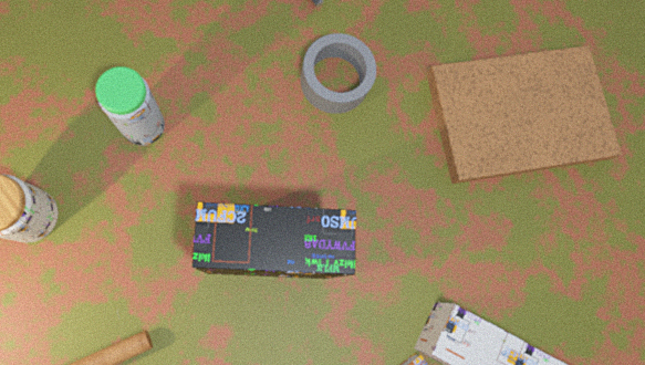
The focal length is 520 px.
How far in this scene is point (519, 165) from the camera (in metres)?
0.767

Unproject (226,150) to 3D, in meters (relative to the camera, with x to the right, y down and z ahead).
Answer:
(-0.139, -0.045, 0.740)

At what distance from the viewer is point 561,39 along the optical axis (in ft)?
2.797

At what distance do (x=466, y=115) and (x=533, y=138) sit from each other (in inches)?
4.09

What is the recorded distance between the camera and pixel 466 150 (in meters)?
0.760

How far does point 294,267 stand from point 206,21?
444 millimetres

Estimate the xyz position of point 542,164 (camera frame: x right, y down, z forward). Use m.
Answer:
(0.315, -0.026, 0.772)

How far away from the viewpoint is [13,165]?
2.277 feet

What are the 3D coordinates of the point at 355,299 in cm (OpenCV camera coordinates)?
(4.5, 16.1, 72.4)

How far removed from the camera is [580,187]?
805 mm

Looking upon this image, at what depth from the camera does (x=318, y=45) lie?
2.429 ft

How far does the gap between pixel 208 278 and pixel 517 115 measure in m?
0.501

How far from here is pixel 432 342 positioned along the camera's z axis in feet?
2.207

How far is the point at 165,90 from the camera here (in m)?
0.745

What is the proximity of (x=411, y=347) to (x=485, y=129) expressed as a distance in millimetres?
326

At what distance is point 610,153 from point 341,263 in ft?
1.639

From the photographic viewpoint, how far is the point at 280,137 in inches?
29.73
